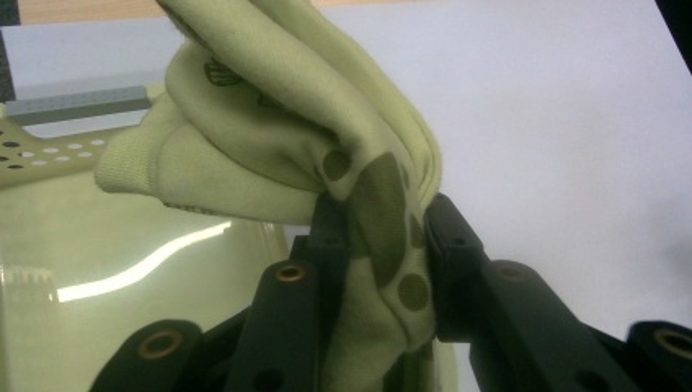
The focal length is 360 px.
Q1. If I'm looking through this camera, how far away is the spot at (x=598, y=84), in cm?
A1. The camera is 45.5 cm from the spot at (x=598, y=84).

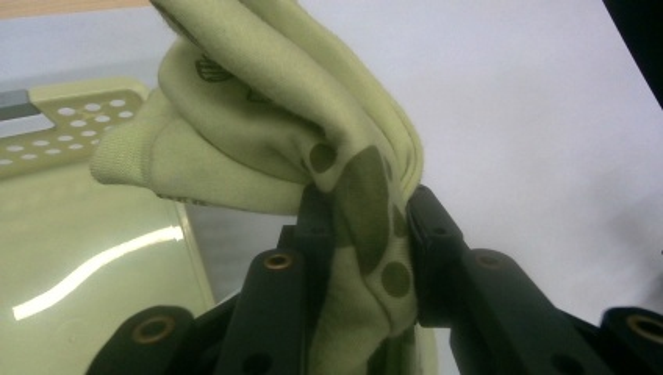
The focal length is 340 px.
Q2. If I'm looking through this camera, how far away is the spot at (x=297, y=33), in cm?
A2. The camera is 8.7 cm from the spot at (x=297, y=33).

